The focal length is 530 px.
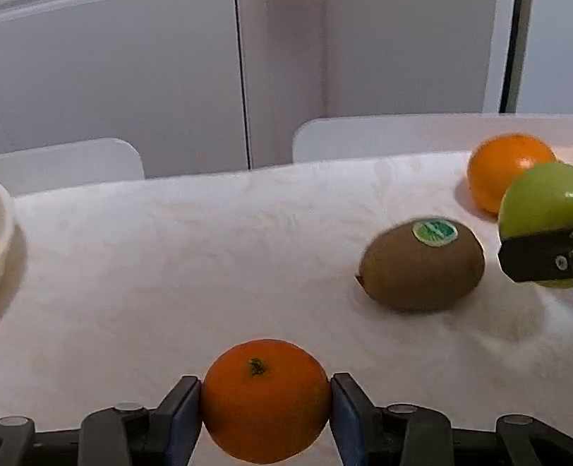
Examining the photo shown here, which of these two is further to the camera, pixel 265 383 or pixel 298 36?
pixel 298 36

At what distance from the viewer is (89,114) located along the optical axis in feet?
4.007

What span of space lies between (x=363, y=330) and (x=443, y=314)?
0.044 metres

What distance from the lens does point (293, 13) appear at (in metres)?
1.138

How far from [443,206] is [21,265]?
273 mm

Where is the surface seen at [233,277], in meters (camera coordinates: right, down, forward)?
(-0.029, 0.024, 0.284)

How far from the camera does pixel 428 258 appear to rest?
24.4 centimetres

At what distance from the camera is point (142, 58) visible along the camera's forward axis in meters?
1.159

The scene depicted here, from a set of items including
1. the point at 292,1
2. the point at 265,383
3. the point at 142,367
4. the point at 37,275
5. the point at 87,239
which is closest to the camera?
the point at 265,383

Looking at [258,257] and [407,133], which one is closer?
[258,257]

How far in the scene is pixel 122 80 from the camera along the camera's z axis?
3.885 ft

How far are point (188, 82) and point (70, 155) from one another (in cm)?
92.3

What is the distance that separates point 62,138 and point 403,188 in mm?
1125

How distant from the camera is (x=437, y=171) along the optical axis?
36.7 centimetres

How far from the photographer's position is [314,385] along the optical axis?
0.445 feet

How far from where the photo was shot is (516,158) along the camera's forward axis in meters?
0.301

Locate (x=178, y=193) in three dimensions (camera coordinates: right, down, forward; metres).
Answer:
(-0.072, -0.027, 0.349)

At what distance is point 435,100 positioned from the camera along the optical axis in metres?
0.559

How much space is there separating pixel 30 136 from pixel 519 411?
131.5 centimetres

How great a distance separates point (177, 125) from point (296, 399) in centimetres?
121.7

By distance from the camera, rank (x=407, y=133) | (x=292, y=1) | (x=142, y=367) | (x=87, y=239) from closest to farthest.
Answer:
(x=142, y=367)
(x=87, y=239)
(x=407, y=133)
(x=292, y=1)

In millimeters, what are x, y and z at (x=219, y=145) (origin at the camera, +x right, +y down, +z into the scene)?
(-170, -225, 1325)

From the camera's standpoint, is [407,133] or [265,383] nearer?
[265,383]
